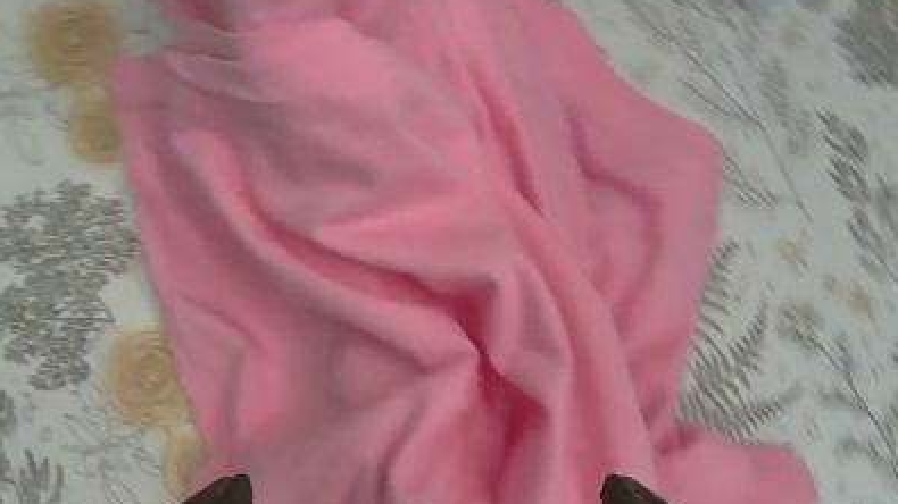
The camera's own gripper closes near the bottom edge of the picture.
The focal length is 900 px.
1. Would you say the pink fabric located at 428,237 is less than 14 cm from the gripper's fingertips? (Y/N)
N
